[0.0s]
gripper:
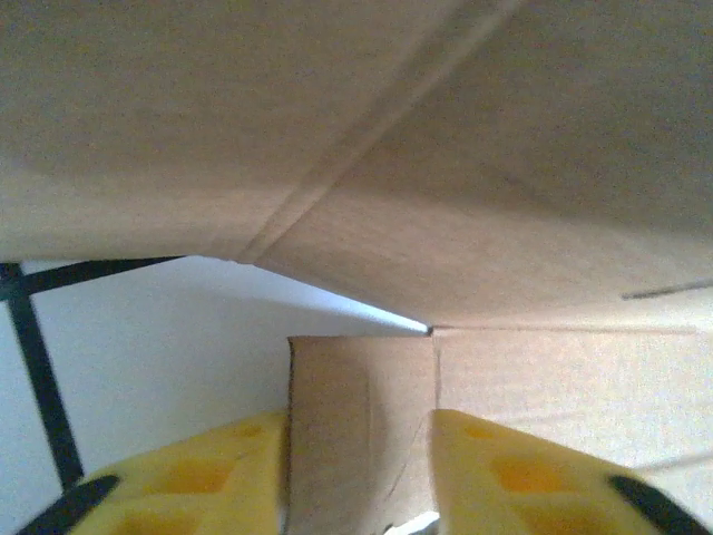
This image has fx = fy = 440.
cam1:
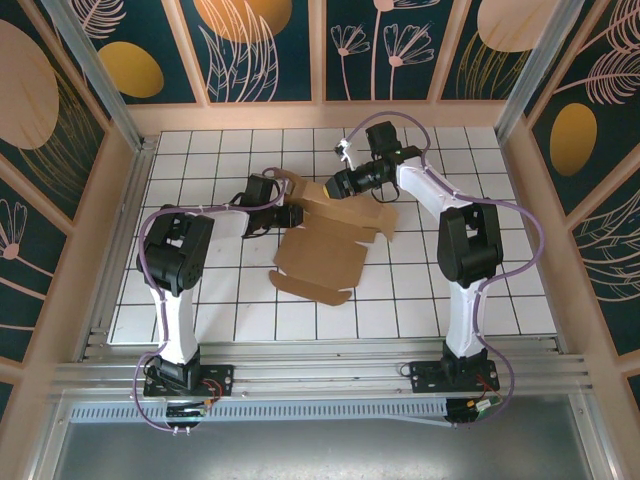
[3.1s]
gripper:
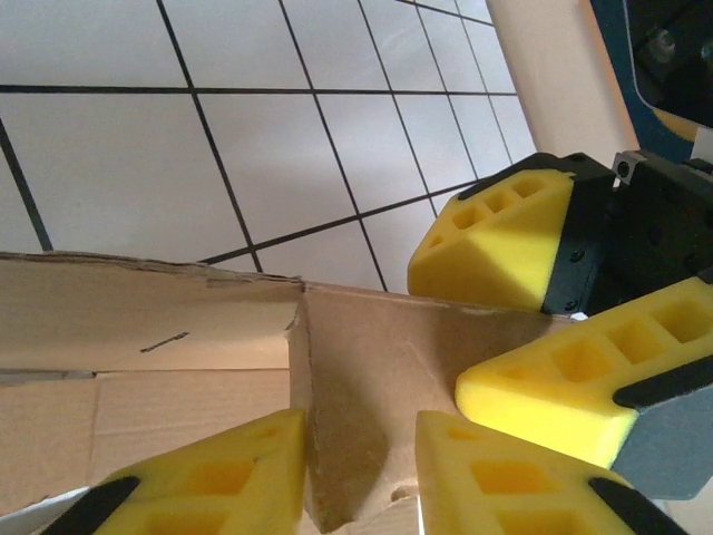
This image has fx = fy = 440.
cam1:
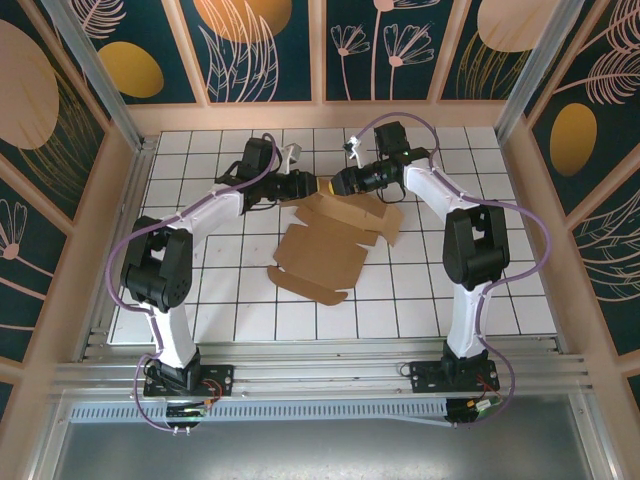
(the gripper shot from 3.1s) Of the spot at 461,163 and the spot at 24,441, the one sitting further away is the spot at 461,163.
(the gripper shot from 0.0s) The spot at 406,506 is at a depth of 106 millimeters.
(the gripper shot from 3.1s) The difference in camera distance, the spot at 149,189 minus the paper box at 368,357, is 126 millimeters.
